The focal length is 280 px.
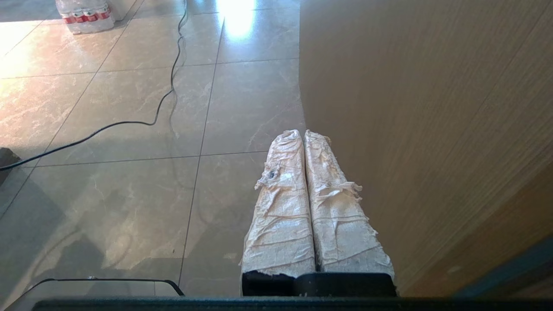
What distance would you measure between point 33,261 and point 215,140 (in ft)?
2.105

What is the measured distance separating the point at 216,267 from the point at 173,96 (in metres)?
0.809

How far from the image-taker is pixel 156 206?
2.896 ft

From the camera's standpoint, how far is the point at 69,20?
1635mm

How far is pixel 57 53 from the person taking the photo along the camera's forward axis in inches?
61.20

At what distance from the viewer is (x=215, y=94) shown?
1245 mm

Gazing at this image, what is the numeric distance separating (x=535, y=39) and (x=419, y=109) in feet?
0.369

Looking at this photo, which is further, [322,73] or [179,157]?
[179,157]

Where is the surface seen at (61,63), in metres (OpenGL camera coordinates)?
(-1.143, 0.501, -1.482)

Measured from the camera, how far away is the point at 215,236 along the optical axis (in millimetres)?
808

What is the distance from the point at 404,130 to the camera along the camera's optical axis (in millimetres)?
282

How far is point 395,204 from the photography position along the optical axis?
315mm

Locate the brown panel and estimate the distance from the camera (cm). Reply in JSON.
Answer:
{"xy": [432, 130], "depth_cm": 23.2}

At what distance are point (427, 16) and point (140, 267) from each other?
2.747 ft

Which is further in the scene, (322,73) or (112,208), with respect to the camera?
(112,208)

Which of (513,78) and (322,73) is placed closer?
(513,78)

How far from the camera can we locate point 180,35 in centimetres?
162.4

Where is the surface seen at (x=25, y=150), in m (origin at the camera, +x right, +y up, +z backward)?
(-0.964, 0.024, -1.069)
